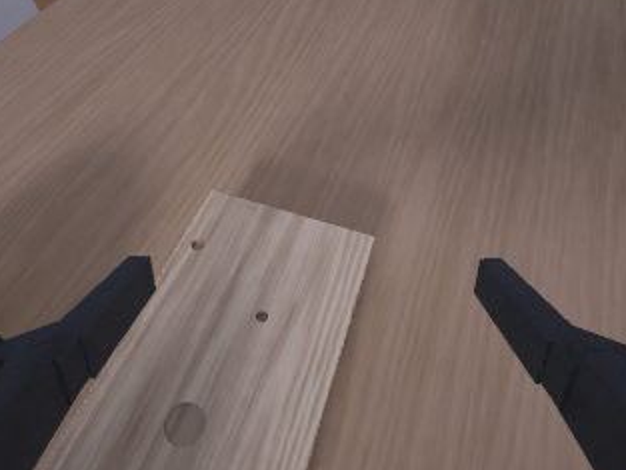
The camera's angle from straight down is 32 degrees.
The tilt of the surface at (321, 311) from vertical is 90 degrees.
